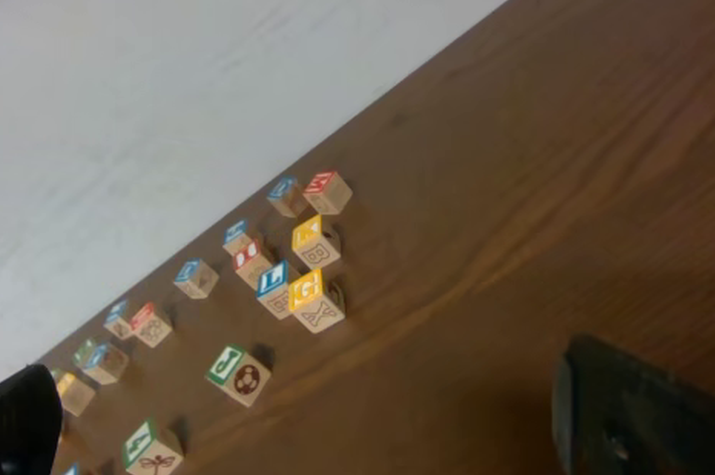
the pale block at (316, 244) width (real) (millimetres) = 37
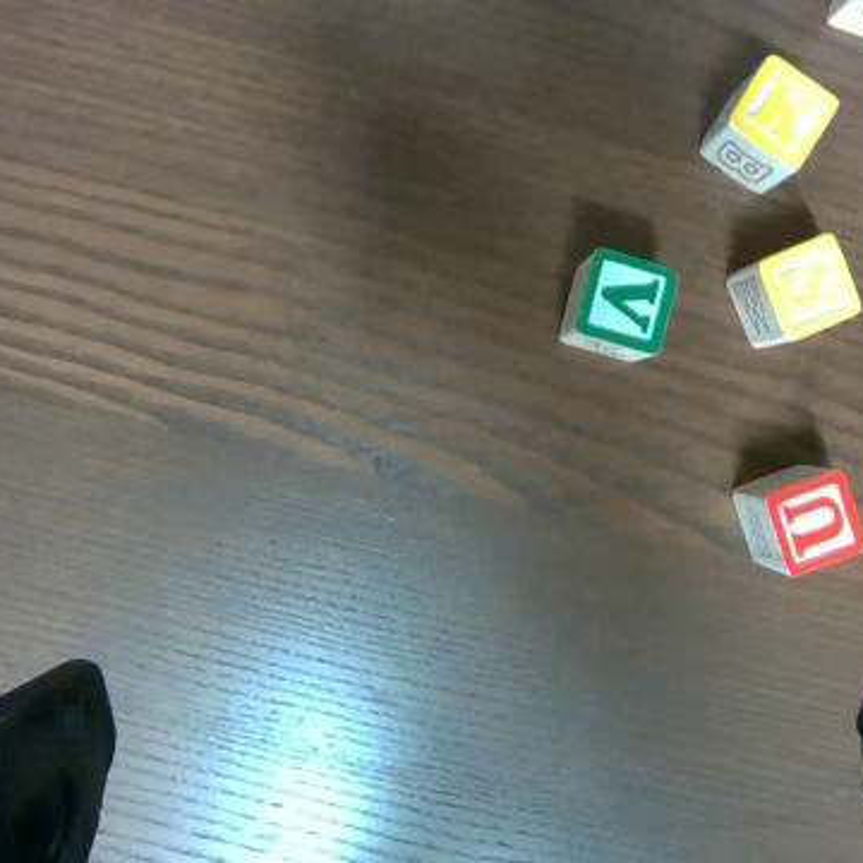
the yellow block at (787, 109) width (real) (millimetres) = 30
